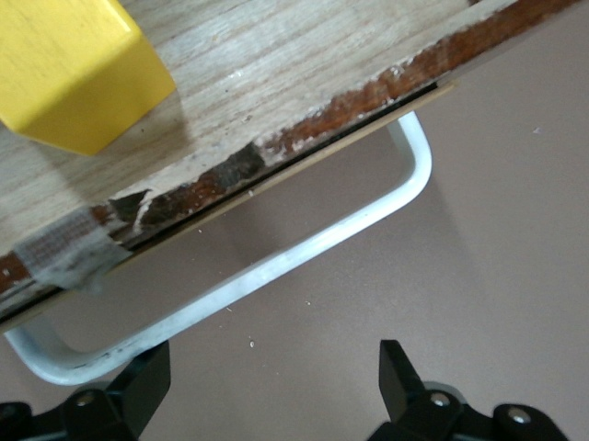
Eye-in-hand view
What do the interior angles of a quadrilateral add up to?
The interior angles of a quadrilateral add up to 360 degrees.

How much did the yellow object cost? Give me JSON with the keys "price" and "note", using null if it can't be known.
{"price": null, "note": "The photo can't show what the yellow object cost."}

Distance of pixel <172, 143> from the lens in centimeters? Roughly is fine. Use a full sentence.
In camera coordinates, pixel <172, 143> has a depth of 15cm.

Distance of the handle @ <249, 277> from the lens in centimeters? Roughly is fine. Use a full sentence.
In camera coordinates, the handle @ <249, 277> has a depth of 13cm.

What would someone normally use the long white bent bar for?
It is a handle, normally gripped to pull something open.

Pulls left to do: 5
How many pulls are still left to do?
5 pulls

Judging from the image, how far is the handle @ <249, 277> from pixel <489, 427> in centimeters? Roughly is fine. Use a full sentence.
Measured point to point, the handle @ <249, 277> and pixel <489, 427> are 9cm apart.

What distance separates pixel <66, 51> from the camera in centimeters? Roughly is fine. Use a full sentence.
From the lens, pixel <66, 51> is about 11cm away.

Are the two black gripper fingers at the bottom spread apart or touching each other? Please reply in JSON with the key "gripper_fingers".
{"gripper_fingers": "spread apart"}

